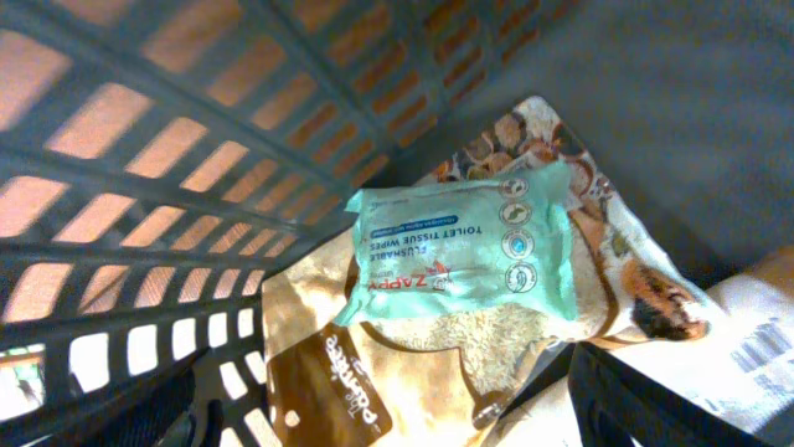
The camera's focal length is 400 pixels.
Swinging the camera right or left would put the barcode at (764, 345) farther from the centre of view. Which is it? left
If you numbered the barcode at (764, 345) and the pale green toilet tissue pack at (462, 242) from right to left, which would get number 1: the pale green toilet tissue pack at (462, 242) or the barcode at (764, 345)? the barcode
